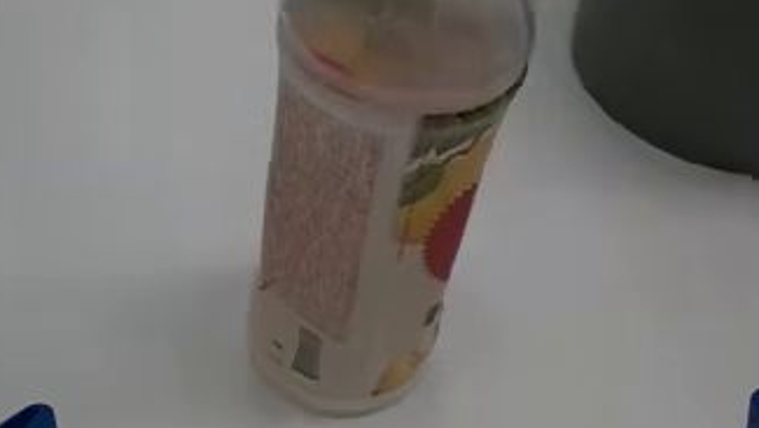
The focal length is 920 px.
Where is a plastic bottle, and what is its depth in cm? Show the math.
Location: (402, 45)
Edge pixels: (280, 75), (510, 97)
Apparent size = √((510 - 280)² + (97 - 75)²) = 231 px
True size ≈ 6.0 cm
Depth = focal length × true size / apparent size = 920 × 6.0 / 231 = 23.9 cm
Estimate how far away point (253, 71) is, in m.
0.443
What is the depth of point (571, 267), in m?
0.392
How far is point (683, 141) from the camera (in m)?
0.448
